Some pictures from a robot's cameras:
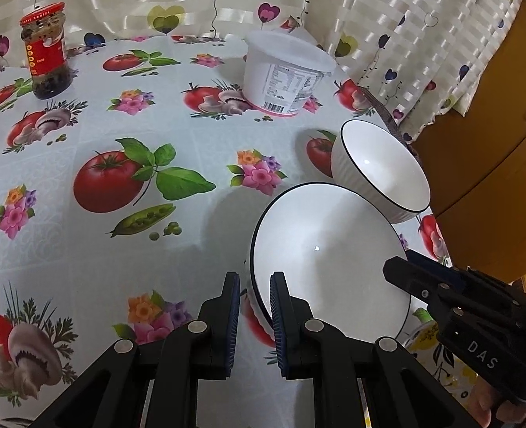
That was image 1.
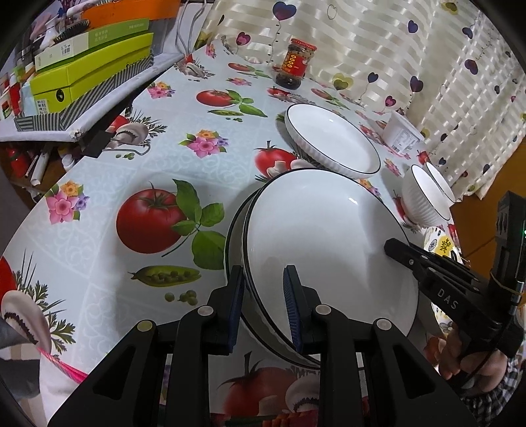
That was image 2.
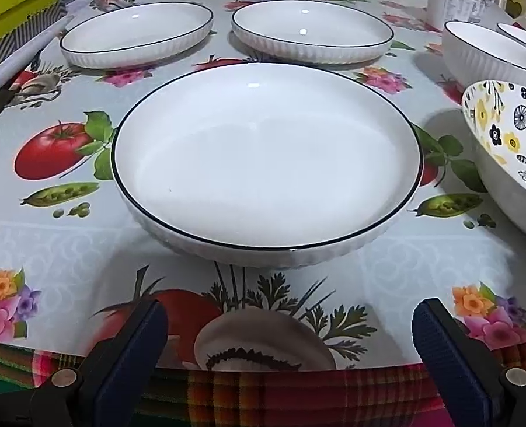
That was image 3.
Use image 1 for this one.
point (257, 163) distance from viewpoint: 24.2 cm.
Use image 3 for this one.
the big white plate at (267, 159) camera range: 22.0 cm.
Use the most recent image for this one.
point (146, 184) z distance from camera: 19.6 cm.
